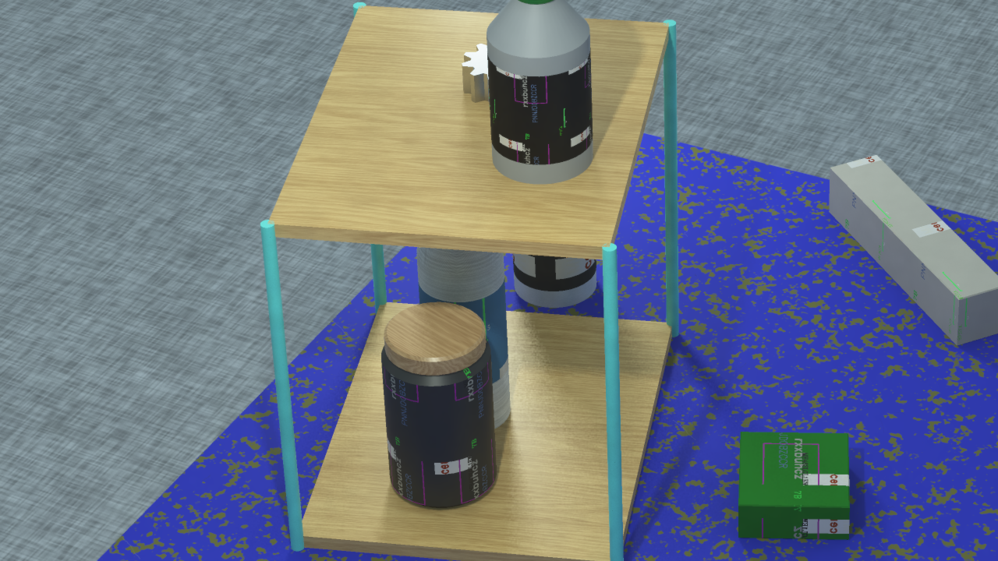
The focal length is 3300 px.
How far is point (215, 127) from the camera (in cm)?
419.0
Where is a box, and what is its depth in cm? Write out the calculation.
Position in the image: (794, 485)
Endpoints: (739, 484), (848, 486)
Size in pixels = √((848 - 739)² + (486 - 484)²) = 109 px
Actual size ≈ 7.4 cm
Distance = focal length × actual size / size in pixels = 3300 × 7.4 / 109 = 224.0 cm
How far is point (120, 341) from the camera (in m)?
3.812
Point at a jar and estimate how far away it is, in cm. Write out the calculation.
Position in the image: (439, 404)
Endpoints: (433, 302), (443, 507)
Size in pixels = √((443 - 433)² + (507 - 302)²) = 205 px
Actual size ≈ 14.2 cm
Distance = focal length × actual size / size in pixels = 3300 × 14.2 / 205 = 228.6 cm
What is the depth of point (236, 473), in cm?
231.9
